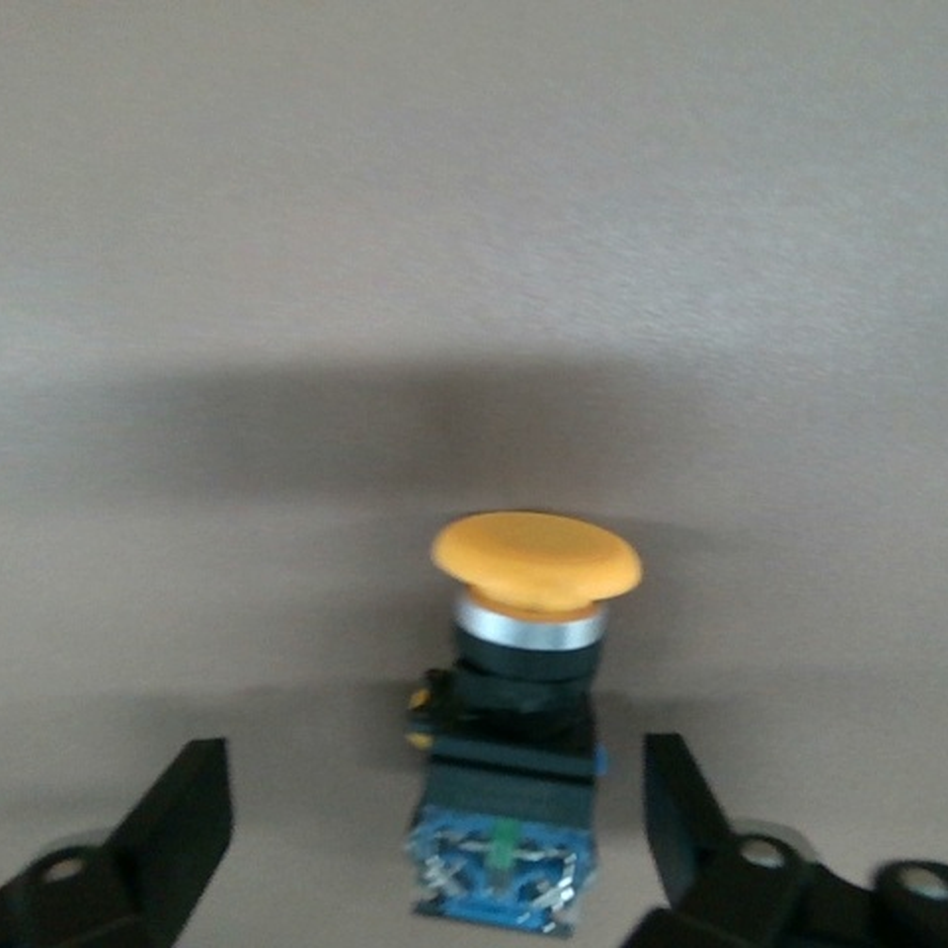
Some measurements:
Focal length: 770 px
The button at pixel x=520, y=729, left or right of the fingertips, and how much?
Right 0.7 in.
